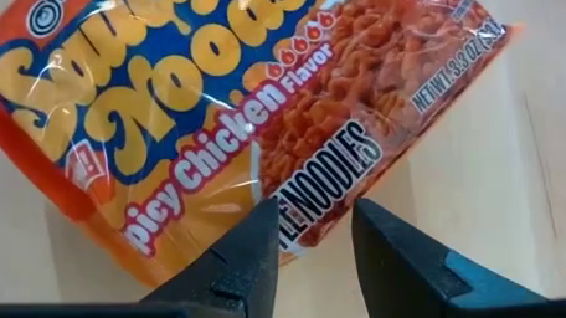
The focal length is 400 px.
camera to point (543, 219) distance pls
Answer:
15.4cm
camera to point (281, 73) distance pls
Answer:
10.8cm
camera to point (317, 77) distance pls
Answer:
10.8cm
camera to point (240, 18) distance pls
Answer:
10.9cm
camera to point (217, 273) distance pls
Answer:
6.6cm
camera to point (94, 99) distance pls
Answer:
10.8cm
